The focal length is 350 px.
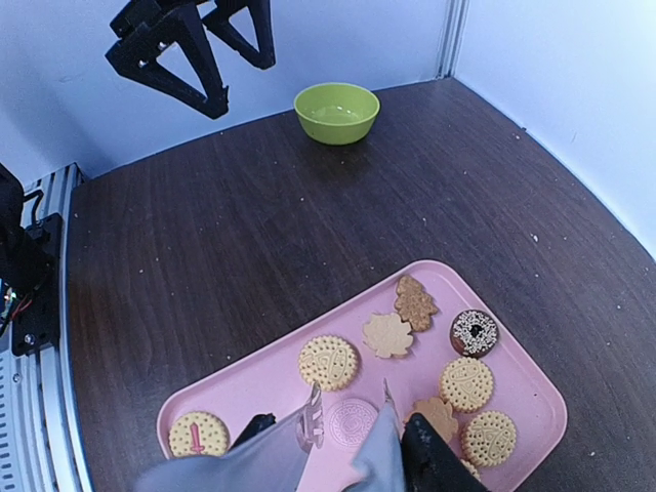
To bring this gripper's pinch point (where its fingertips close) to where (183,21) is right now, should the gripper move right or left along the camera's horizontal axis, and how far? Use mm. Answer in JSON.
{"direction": "left", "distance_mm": 82}

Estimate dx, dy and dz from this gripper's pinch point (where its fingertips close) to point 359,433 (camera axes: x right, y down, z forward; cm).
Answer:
(1.9, 9.4, 15.3)

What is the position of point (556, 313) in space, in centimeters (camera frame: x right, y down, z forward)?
(23.5, 7.3, 30.9)

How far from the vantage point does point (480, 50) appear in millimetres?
550

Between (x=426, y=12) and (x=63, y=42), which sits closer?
(x=63, y=42)

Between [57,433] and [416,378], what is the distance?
13.45 inches

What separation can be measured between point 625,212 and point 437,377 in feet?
1.336

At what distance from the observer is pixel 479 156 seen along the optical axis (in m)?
0.455

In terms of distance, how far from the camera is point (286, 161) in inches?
17.23

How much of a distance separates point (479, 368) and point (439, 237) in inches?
6.00

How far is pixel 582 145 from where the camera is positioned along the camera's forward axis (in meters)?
0.436

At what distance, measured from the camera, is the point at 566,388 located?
26.0cm

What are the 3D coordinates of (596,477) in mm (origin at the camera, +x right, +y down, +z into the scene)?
(242, 215, 204)

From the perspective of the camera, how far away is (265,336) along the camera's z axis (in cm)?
29.8

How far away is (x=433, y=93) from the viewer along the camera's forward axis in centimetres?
55.9

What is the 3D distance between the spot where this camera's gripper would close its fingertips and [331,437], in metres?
0.179

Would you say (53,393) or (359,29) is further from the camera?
(359,29)

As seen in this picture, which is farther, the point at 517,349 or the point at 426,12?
the point at 426,12

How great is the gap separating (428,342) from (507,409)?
9.6cm

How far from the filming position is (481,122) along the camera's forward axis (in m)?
0.511

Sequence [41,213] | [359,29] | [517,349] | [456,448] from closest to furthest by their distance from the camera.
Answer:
[456,448]
[517,349]
[41,213]
[359,29]

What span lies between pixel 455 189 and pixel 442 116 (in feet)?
0.559

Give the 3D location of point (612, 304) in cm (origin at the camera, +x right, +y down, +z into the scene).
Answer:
(32.7, 7.2, 31.1)

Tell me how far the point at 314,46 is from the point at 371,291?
1.366 feet

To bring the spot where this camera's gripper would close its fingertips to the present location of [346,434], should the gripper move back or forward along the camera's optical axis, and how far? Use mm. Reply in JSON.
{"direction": "forward", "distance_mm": 152}

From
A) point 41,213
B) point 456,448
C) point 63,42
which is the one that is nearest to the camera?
point 456,448

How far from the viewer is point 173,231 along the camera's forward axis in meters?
0.367
